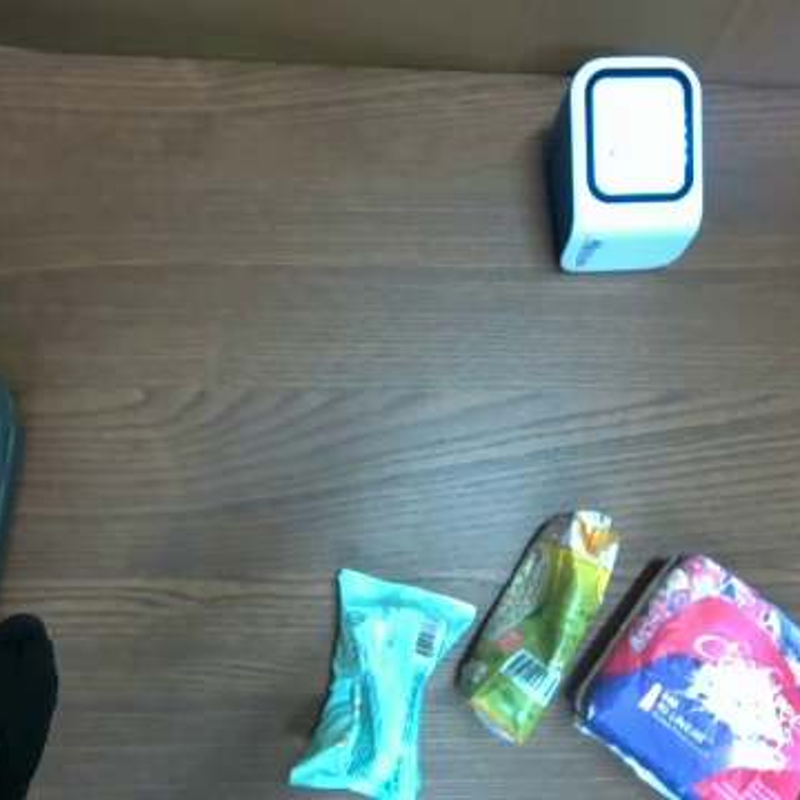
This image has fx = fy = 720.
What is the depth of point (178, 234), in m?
0.506
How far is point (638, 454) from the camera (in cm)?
50.0
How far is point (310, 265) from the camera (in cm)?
51.0
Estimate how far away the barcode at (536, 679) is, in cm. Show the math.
Real span ≈ 3.0 cm
Edge pixels: (508, 661), (555, 691)
Span in pixels = sqrt((555 - 508)^2 + (691 - 661)^2) = 56 px
Depth = focal length * real span / span in pixels = 720 * 3.0 / 56 = 38.6 cm
